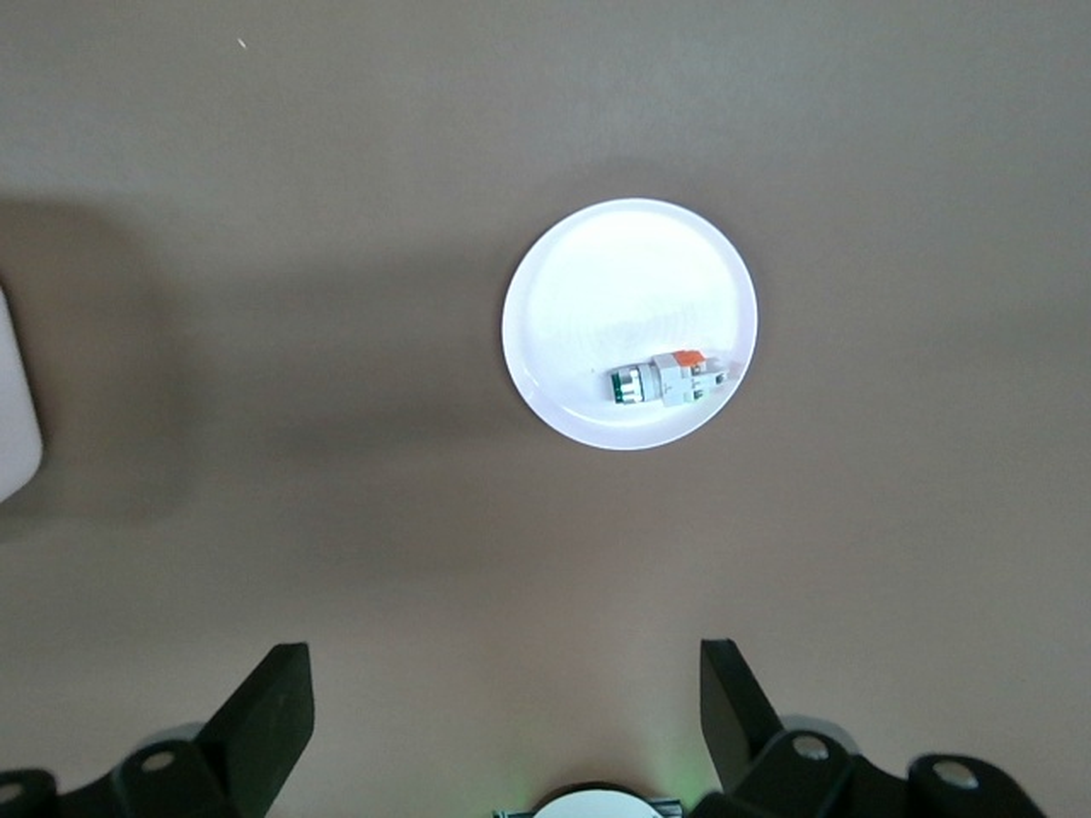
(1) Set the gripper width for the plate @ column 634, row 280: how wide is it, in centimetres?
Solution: ~18.5 centimetres
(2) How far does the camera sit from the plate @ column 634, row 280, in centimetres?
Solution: ~47.9 centimetres
